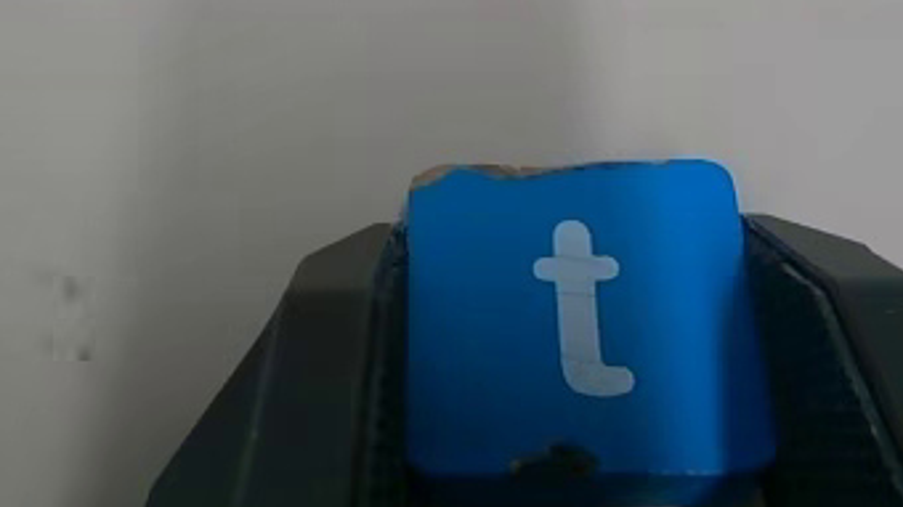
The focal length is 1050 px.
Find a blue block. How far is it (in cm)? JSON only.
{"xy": [580, 319], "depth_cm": 8.7}
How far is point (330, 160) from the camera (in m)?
0.115
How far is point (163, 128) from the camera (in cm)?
11.7
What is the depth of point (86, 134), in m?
0.116
